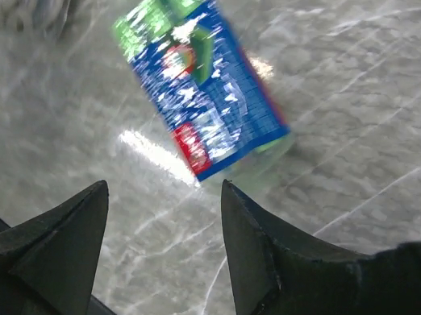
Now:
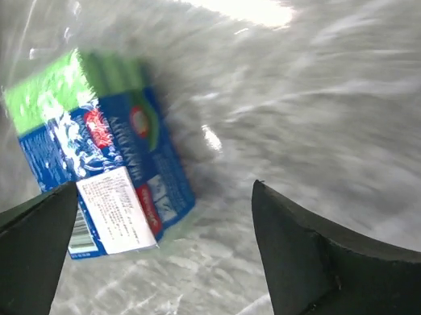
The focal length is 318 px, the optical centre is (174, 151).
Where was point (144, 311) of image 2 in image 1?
[194, 245]
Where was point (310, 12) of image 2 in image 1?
out of view
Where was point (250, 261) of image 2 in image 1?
[331, 177]
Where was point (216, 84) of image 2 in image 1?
[323, 0]
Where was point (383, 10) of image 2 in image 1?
out of view
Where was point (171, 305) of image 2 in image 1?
hidden
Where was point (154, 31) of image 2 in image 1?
out of view
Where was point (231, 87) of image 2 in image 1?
[339, 2]
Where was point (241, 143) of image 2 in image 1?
[340, 55]
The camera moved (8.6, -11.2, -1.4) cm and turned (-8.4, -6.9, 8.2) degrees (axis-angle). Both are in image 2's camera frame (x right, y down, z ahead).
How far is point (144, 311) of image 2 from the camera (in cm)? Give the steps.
Same point in image 1: (194, 245)
Lens distortion: small
Corrected for the turn = (194, 245) rotated by (8.4, 6.9, -8.2) degrees = (241, 191)
Parallax in y = 191 - 311 = -120 px
Pixels from centre = 191 - 151 = 40 px
Depth = (focal length * move down - pixels from centre * move ahead) / parallax = (318 * (-11.2) - 40 * (-1.4)) / (-120) = (-3561.6 - (-56)) / (-120) = -3505.6 / (-120) = 29.2 cm
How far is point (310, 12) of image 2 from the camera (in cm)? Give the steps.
Same point in image 1: out of view, so can't triangulate
Depth by eye ≈ 17.3 cm
